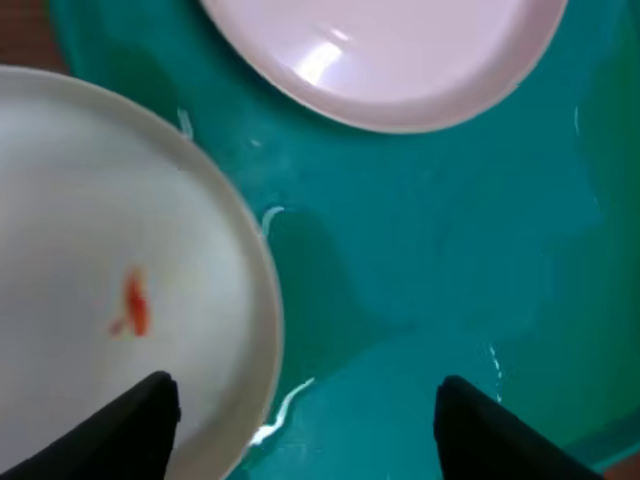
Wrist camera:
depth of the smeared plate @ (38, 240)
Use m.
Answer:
0.160 m
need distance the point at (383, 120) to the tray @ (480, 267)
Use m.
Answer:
0.100 m
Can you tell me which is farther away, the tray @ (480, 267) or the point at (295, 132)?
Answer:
the tray @ (480, 267)
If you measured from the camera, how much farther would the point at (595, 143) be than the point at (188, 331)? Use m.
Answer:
0.067 m
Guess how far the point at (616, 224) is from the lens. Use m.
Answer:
0.262 m
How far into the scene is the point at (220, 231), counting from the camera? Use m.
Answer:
0.183 m
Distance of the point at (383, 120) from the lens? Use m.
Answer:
0.194 m
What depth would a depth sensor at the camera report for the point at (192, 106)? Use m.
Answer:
0.184 m
